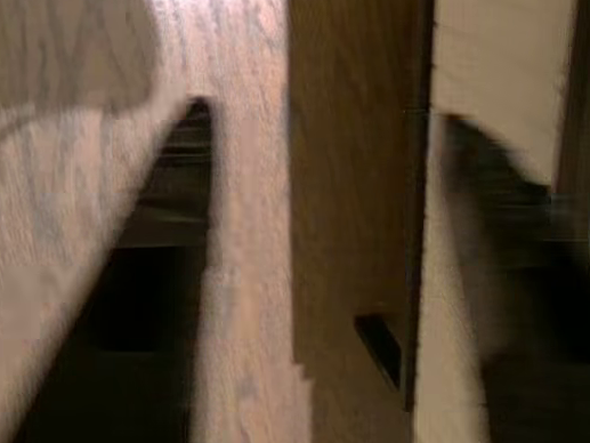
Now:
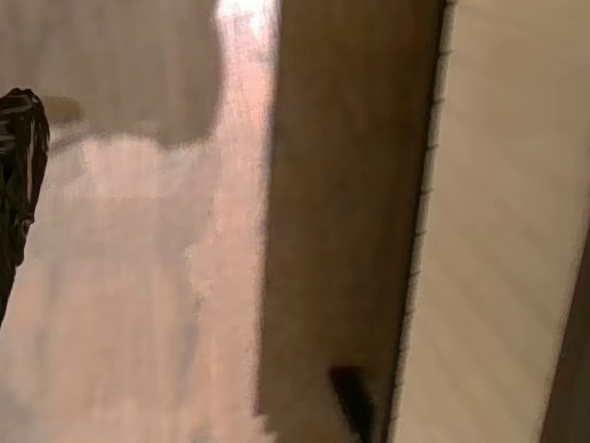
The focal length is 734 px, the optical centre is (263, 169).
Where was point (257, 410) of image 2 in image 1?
[294, 360]
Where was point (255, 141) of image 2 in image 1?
[273, 118]
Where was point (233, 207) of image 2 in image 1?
[258, 179]
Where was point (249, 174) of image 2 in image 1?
[270, 148]
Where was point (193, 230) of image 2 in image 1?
[224, 202]
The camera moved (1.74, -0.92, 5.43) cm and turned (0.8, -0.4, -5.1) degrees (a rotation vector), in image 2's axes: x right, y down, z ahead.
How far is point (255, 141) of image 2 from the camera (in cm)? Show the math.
Same point in image 1: (273, 118)
Lens distortion: small
Corrected for the turn = (273, 118) rotated by (-0.8, 0.4, 5.1) degrees = (282, 130)
Shift in x = 282 - 255 = 27 px
Pixels from centre = 282 - 263 = 19 px
Depth = (focal length * move right - pixels from centre * move ahead) / shift = (734 * 1.74 - 19 * 5.43) / 27 = (1277.16 - 103.17) / 27 = 1173.99 / 27 = 43.5 cm
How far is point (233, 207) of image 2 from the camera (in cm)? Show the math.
Same point in image 1: (258, 179)
Lens distortion: small
Corrected for the turn = (258, 179) rotated by (-0.8, 0.4, 5.1) degrees = (262, 189)
Shift in x = 262 - 233 = 29 px
Pixels from centre = 262 - 263 = -1 px
Depth = (focal length * move right - pixels from centre * move ahead) / shift = (734 * 1.74 - (-1) * 5.43) / 29 = (1277.16 - (-5.43)) / 29 = 1282.59 / 29 = 44.2 cm
